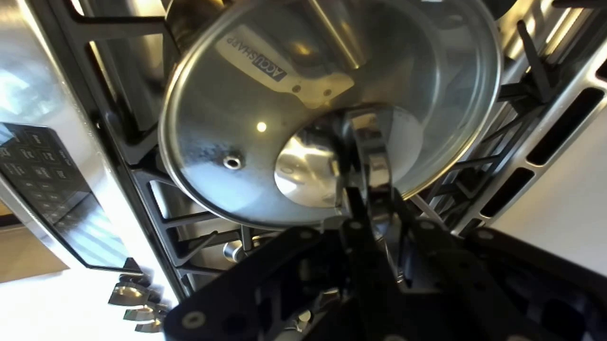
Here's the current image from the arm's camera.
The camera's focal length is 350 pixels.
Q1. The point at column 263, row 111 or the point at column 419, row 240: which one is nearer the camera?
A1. Comparing how far the point at column 263, row 111 and the point at column 419, row 240 are from the camera, the nearer is the point at column 419, row 240.

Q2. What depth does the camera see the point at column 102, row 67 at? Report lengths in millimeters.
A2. Measured from the camera, the point at column 102, row 67 is 261 millimetres away.

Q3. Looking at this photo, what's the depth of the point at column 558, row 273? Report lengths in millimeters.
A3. The camera depth at the point at column 558, row 273 is 100 millimetres.

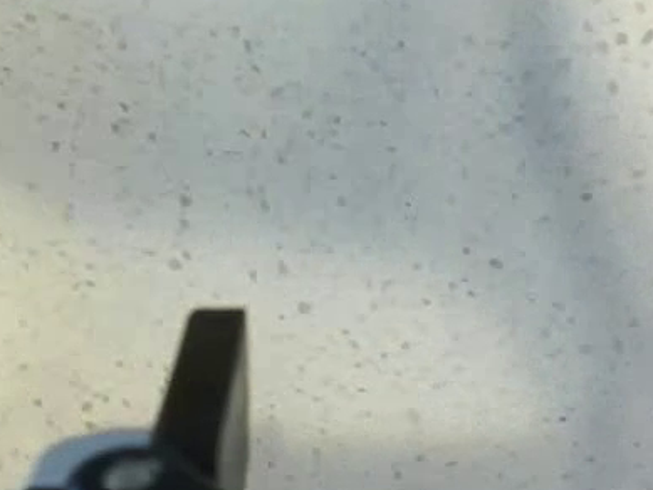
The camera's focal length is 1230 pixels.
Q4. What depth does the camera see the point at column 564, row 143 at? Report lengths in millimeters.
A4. Measured from the camera, the point at column 564, row 143 is 387 millimetres away.

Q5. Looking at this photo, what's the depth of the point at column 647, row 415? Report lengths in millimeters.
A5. The camera depth at the point at column 647, row 415 is 402 millimetres.

